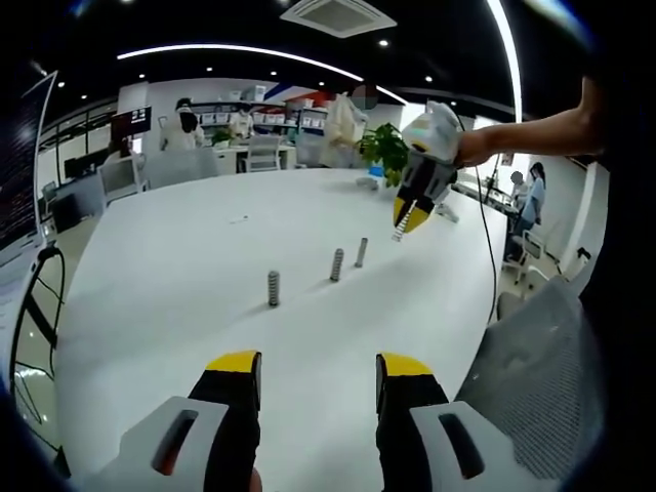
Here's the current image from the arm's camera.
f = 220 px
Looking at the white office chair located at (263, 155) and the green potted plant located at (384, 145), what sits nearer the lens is the green potted plant.
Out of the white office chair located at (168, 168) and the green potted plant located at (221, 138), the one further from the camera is the green potted plant.
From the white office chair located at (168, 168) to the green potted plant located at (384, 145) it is 43 inches.
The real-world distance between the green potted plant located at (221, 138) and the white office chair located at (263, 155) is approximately 37 inches.
